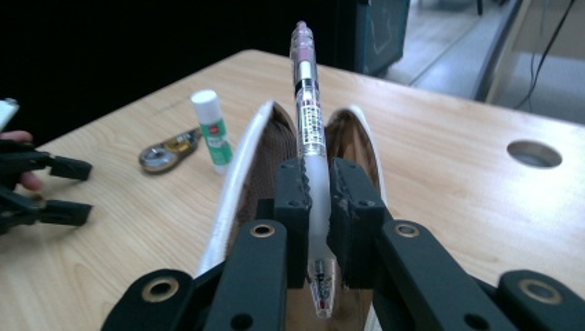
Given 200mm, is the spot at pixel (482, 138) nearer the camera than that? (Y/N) N
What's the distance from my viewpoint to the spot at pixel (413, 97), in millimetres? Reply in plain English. About 444mm.
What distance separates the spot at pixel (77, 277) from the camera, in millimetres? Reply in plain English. 267mm.
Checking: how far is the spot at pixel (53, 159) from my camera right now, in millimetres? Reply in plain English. About 339mm from the camera.
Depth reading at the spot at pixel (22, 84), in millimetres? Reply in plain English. Somewhere near 878mm.
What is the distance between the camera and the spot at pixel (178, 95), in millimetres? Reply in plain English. About 527mm from the camera.
